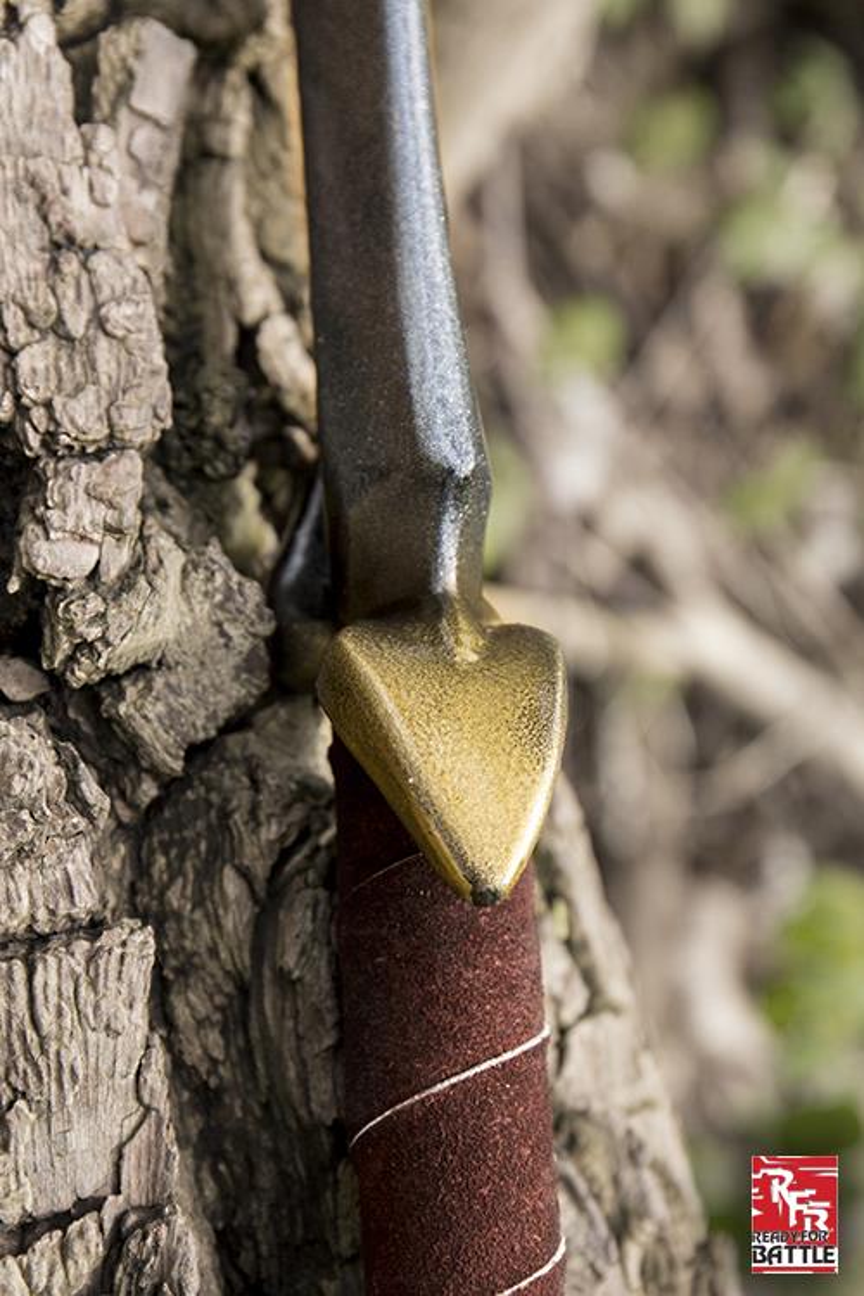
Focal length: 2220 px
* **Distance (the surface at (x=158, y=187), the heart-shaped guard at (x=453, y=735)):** 0.13 meters
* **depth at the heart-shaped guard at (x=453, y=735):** 0.37 meters
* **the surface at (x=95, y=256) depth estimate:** 0.40 meters
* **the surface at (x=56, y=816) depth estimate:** 0.39 meters
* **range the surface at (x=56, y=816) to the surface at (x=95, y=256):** 0.10 meters
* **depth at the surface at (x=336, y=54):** 0.41 meters
